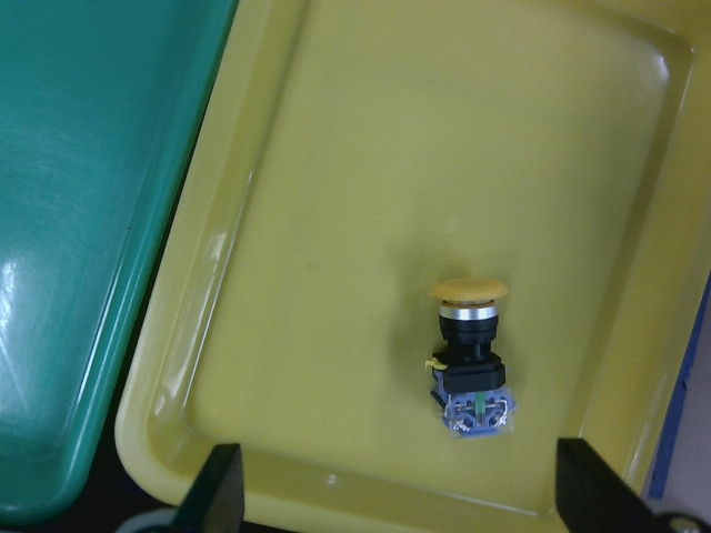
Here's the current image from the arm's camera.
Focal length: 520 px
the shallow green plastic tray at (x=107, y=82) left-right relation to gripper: left
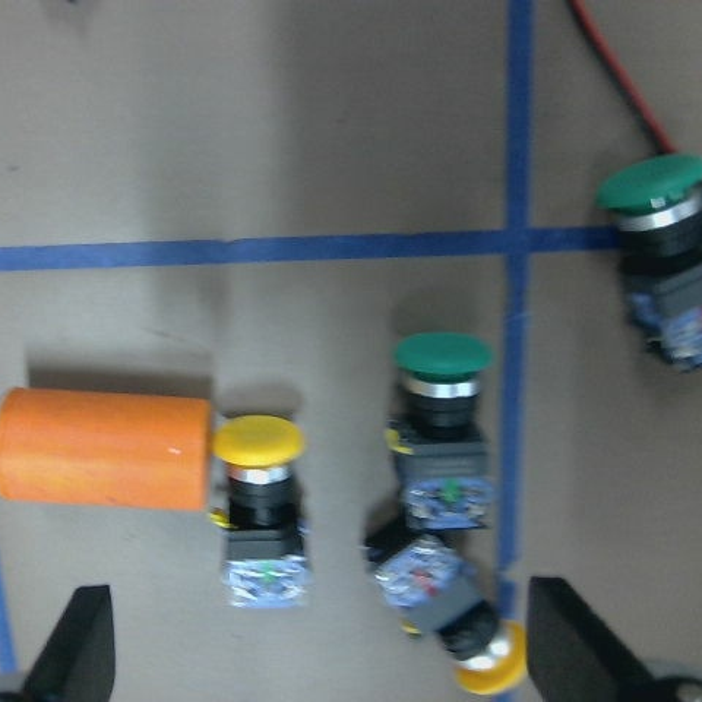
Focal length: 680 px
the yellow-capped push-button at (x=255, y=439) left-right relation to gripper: left
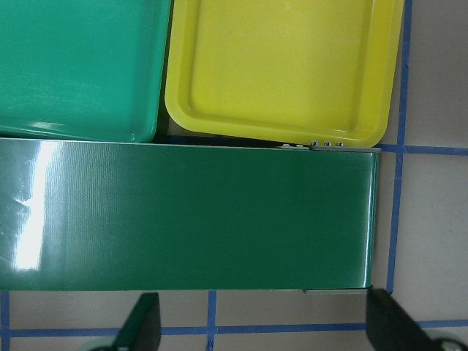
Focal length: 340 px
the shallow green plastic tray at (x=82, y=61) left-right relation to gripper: left
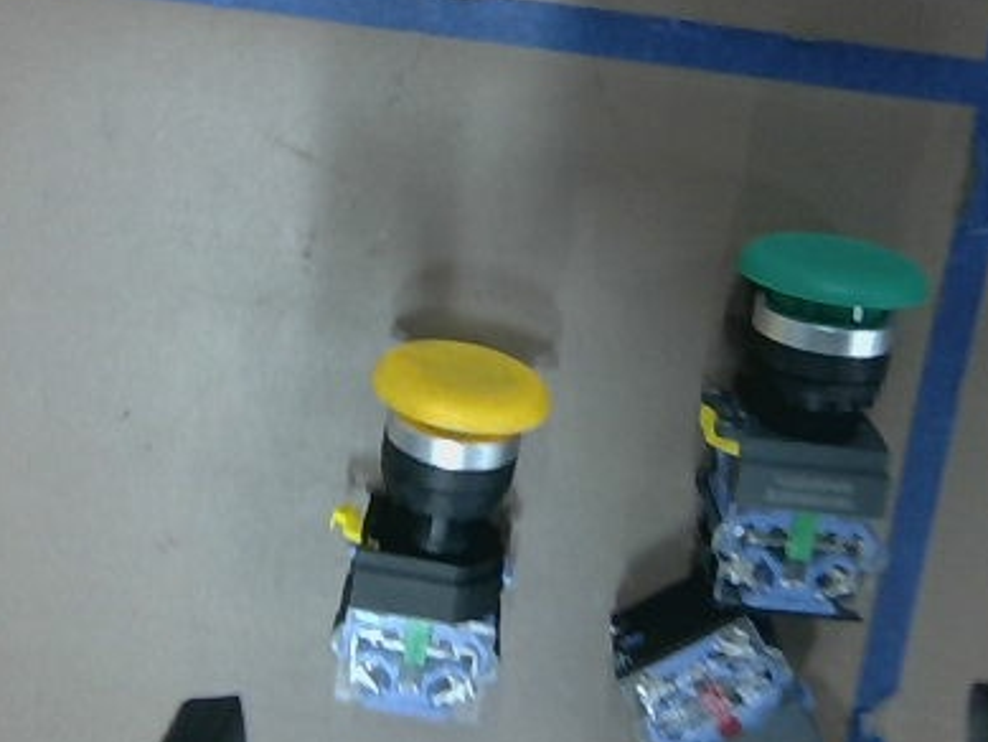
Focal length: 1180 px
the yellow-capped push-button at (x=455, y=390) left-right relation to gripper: left
